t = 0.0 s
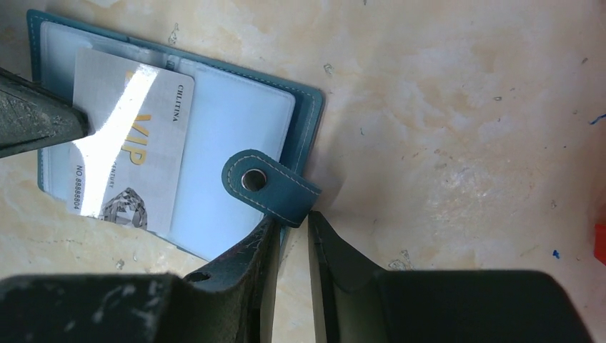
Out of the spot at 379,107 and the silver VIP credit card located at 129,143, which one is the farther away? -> The silver VIP credit card located at 129,143 is further.
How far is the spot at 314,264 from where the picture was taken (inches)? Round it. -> Somewhere near 5 inches.
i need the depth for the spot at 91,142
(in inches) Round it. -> Depth: 6 inches.
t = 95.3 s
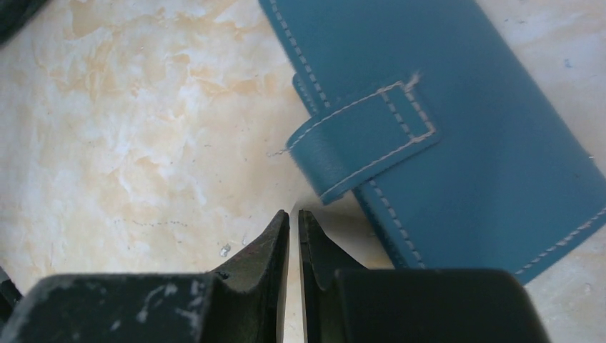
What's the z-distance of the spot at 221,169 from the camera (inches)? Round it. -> The depth is 7 inches.
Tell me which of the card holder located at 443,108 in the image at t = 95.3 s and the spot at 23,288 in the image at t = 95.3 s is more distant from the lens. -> The spot at 23,288 in the image at t = 95.3 s is further.
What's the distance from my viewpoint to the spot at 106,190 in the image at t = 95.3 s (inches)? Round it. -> Close to 9 inches.
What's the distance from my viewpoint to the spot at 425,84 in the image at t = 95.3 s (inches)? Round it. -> About 4 inches.
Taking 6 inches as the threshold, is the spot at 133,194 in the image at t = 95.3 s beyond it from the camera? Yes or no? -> Yes.
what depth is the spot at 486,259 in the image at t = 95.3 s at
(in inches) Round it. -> 3 inches or so.
